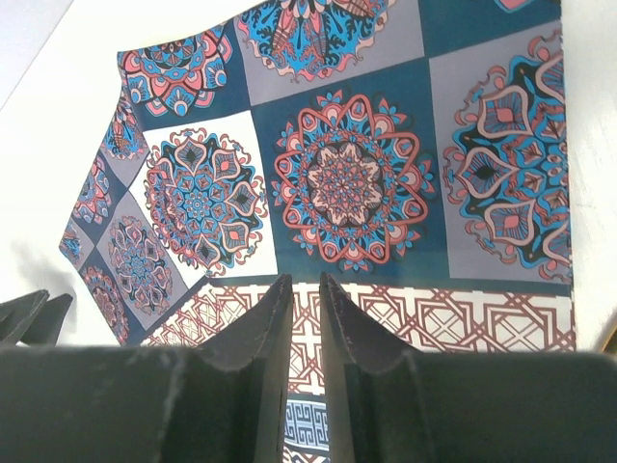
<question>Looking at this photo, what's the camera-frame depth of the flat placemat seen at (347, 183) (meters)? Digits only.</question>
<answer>0.226</answer>
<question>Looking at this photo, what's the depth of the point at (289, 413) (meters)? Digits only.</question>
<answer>0.314</answer>
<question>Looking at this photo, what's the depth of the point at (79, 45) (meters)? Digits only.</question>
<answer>0.346</answer>
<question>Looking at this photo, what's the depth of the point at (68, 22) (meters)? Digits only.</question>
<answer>0.345</answer>
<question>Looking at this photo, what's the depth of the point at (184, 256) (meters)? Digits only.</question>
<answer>0.339</answer>
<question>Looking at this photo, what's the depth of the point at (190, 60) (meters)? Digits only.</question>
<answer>0.264</answer>
